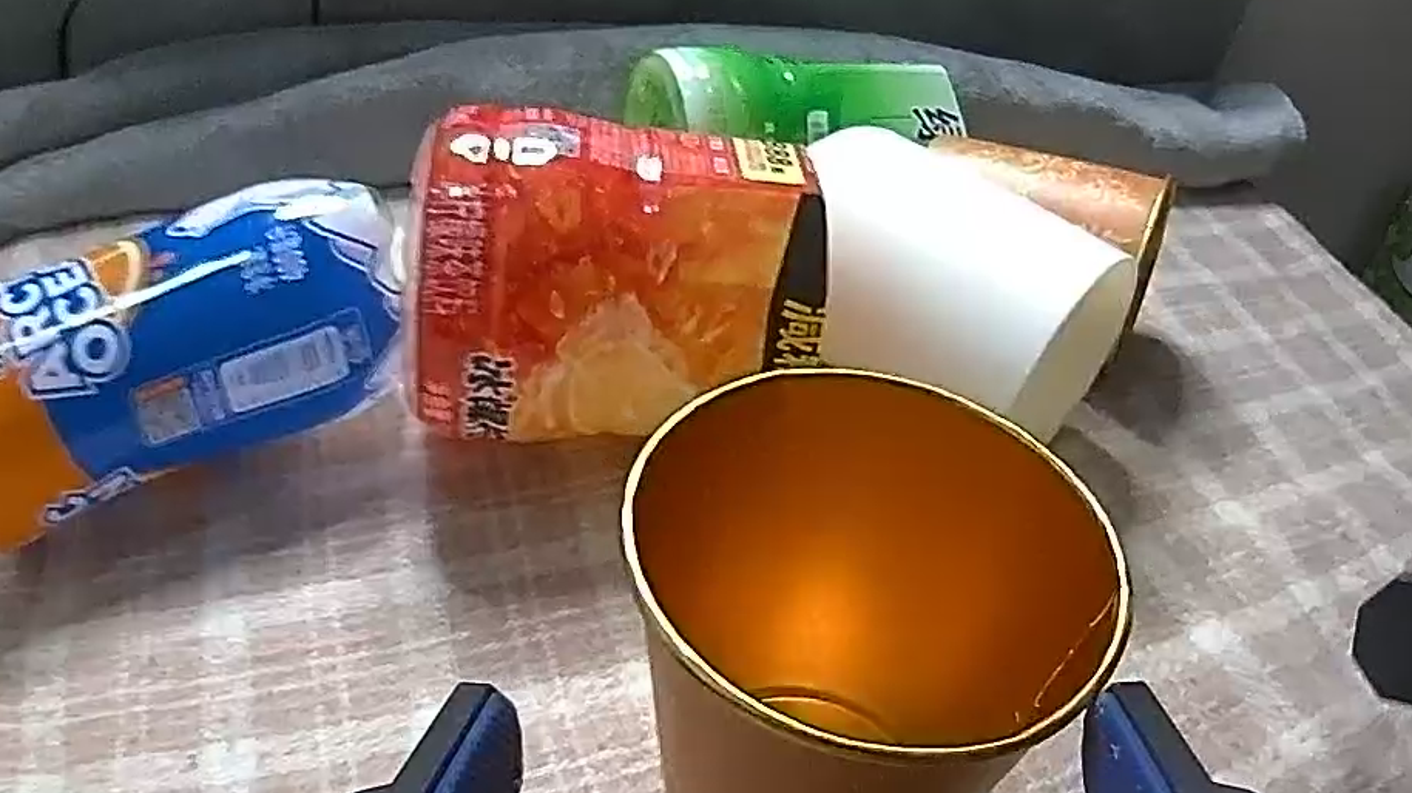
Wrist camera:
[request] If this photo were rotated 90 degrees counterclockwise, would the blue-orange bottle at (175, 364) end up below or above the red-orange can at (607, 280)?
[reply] below
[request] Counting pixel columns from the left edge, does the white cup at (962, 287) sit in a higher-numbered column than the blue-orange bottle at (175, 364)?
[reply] yes
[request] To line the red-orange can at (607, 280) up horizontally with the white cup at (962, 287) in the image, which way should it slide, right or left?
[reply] right
